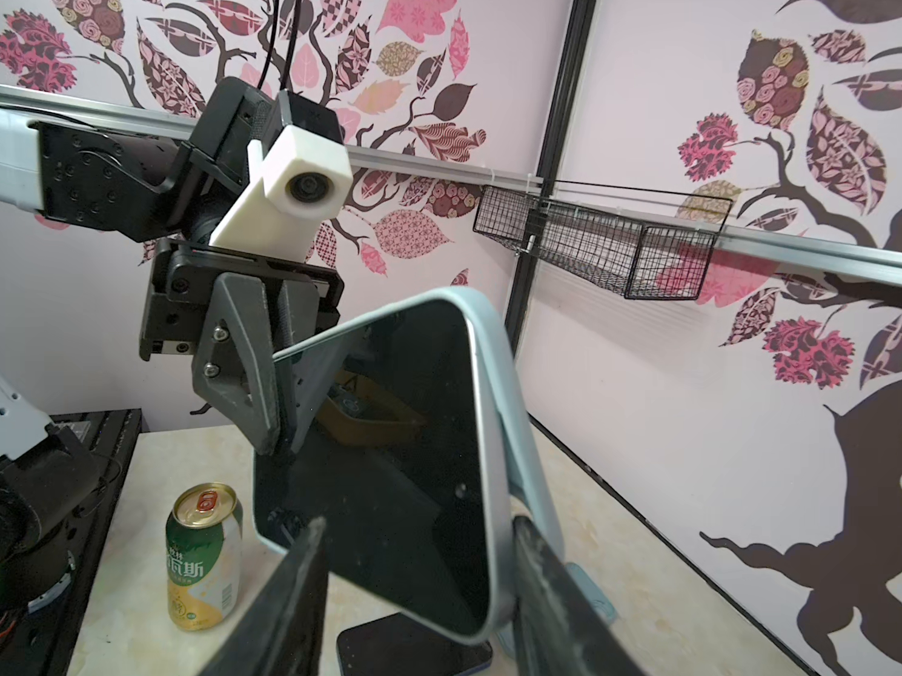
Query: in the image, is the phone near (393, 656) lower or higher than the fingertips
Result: Lower.
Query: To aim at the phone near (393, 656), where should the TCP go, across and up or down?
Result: Left by 1.8 cm, down by 36.7 cm.
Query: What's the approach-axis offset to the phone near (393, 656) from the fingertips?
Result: Around 14.7 cm.
